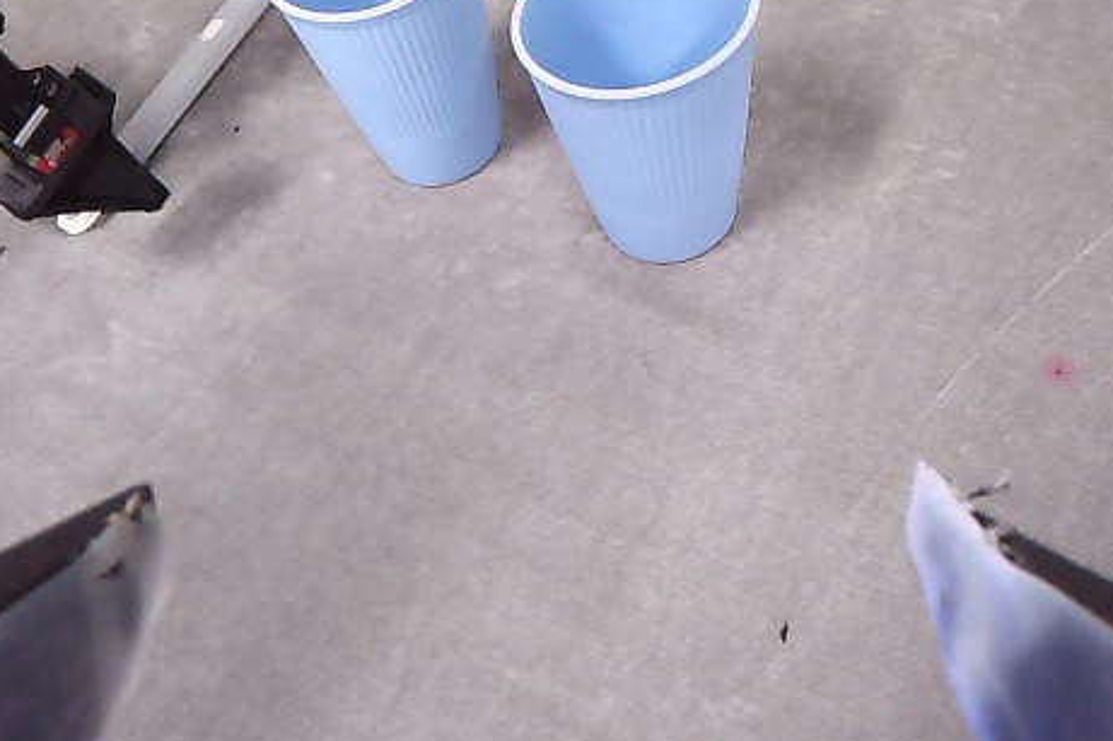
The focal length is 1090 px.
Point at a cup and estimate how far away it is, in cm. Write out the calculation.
Position in the image: (636, 27)
Opposite edges: (535, 80), (746, 102)
Apparent size = sqrt((746 - 535)^2 + (102 - 80)^2) = 212 px
Actual size: about 7.2 cm
Depth = focal length * actual size / apparent size = 1090 * 7.2 / 212 = 37.0 cm
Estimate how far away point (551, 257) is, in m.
0.443
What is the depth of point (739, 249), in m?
0.426
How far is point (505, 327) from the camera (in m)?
0.428
